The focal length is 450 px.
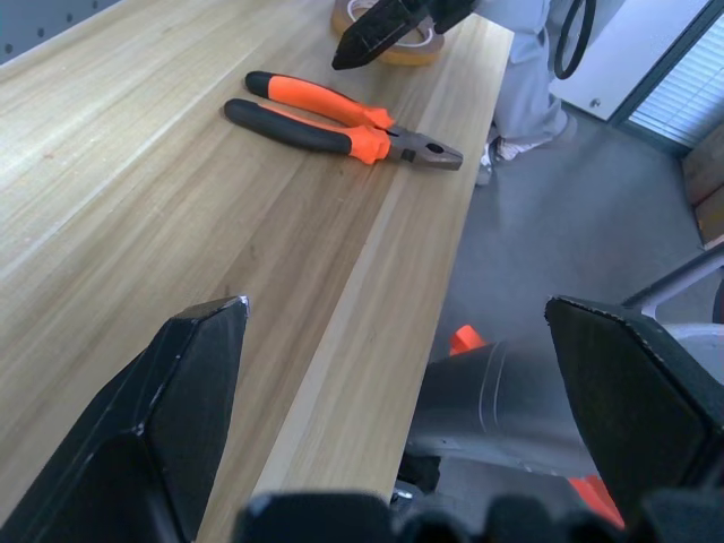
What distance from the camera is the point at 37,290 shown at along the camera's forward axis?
18.8 centimetres

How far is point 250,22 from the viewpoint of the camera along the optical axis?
13.81 inches

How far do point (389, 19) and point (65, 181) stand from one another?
222 millimetres

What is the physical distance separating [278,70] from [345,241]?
159 millimetres

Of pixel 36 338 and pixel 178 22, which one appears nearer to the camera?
pixel 36 338

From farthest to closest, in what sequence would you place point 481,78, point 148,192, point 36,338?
1. point 481,78
2. point 148,192
3. point 36,338

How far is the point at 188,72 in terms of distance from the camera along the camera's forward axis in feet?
0.965

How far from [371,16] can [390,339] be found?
0.726 feet

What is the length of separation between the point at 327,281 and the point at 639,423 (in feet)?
0.570

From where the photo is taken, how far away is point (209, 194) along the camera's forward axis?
0.795ft

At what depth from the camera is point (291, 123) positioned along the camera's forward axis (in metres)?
0.271

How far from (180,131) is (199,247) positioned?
0.086 metres

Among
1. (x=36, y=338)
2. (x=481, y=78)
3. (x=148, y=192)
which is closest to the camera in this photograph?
(x=36, y=338)

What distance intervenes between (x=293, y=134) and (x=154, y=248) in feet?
0.360

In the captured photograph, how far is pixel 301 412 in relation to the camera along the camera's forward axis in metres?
0.191

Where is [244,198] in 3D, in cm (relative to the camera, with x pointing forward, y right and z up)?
(24.7, -6.5, 4.2)

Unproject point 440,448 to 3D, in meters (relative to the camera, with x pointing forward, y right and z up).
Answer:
(0.385, 0.067, -0.151)

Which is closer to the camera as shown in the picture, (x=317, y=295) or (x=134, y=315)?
(x=134, y=315)

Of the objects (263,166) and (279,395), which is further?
(263,166)

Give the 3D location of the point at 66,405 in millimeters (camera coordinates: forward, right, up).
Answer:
(169, -113, -50)

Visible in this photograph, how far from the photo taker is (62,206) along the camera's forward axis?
213 millimetres

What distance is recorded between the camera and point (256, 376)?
0.639ft

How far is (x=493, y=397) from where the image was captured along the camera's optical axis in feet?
1.071
